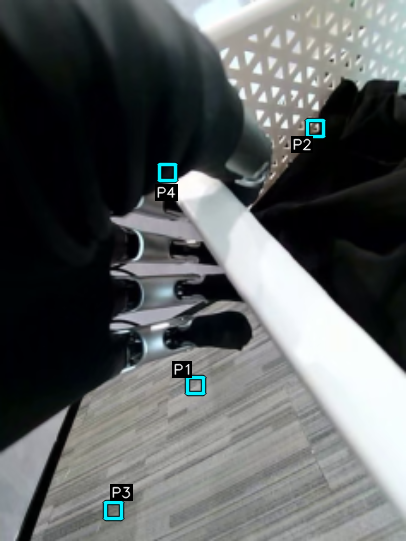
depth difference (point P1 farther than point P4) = 94cm
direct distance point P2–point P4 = 18cm
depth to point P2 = 21cm
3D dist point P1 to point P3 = 42cm
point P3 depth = 79cm
